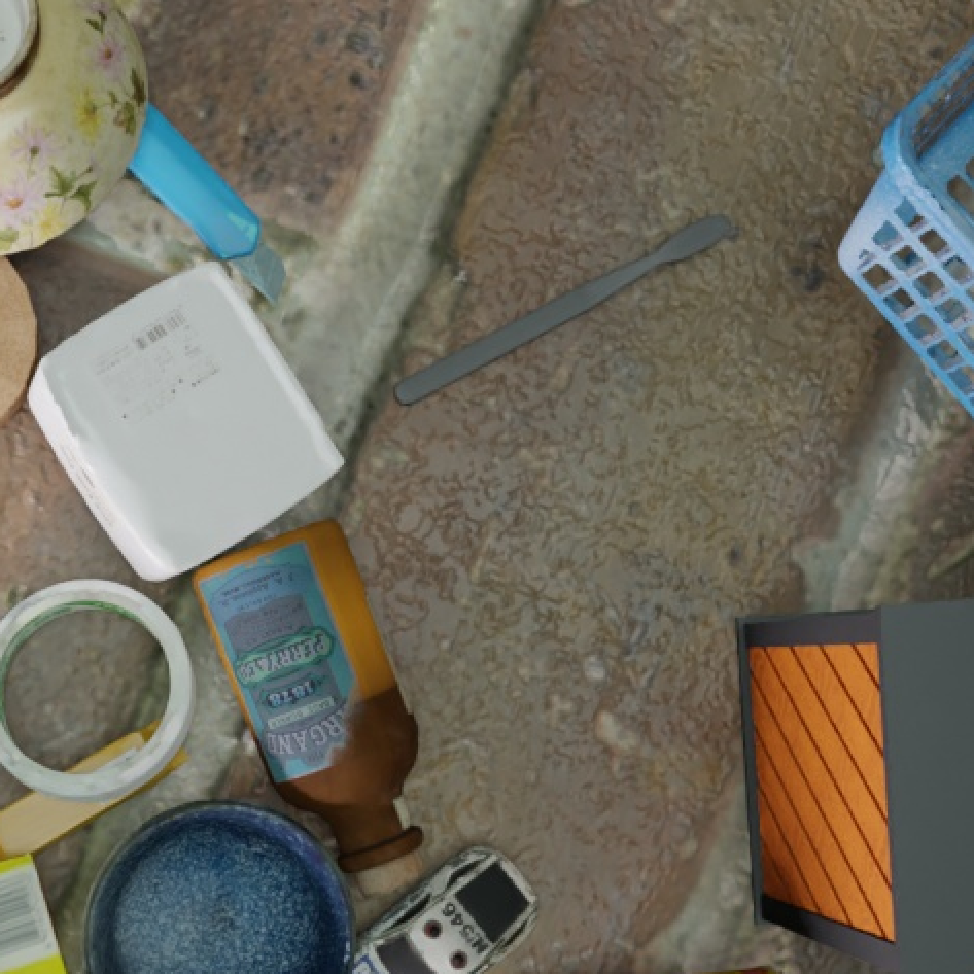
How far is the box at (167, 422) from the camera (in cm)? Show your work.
Opposite edges: (109, 311), (250, 536)
Actual size ≈ 11.4 cm
Size in pixels = √((250 − 109)² + (536 − 311)²) = 266 px
Focal length ≈ 1890 px
Distance = focal length × actual size / size in pixels = 1890 × 11.4 / 266 = 81.0 cm
